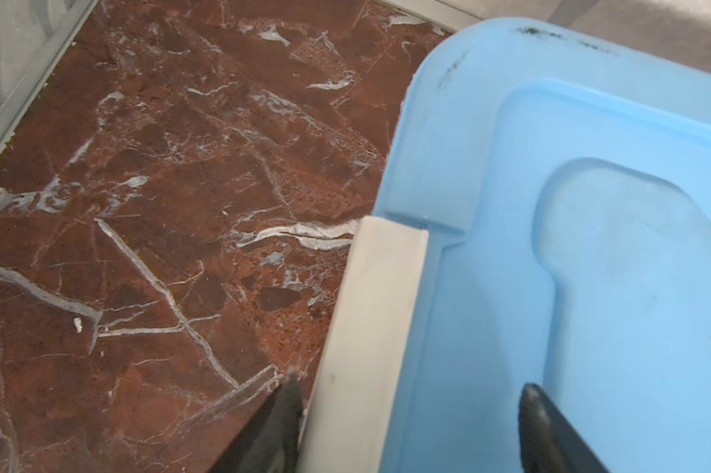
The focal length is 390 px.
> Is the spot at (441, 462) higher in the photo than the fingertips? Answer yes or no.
no
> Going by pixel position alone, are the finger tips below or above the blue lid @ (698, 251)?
below
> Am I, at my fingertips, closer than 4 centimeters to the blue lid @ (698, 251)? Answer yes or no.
no
